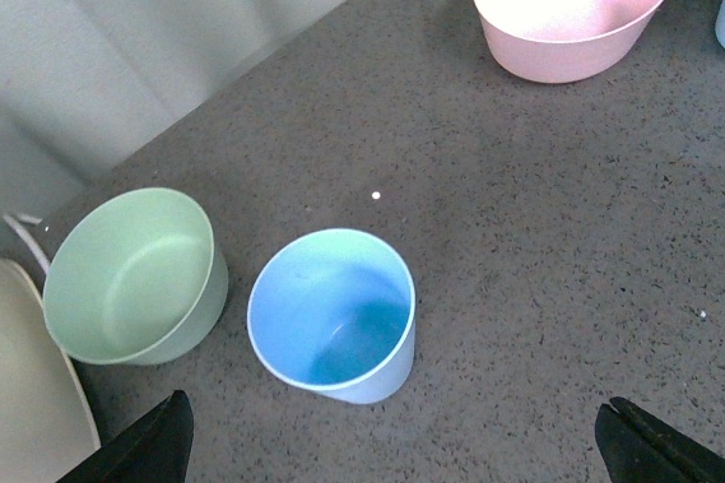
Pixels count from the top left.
Which way is the pink bowl near (558, 46), left or right of the gripper jaws?
Right, I think.
How far forward along the approach axis does the pink bowl near (558, 46) sit relative to the gripper's fingertips?
It's 26.2cm.
vertical distance from gripper axis to the pink bowl near (558, 46) (gripper frame)?
Should be 5.3cm up.
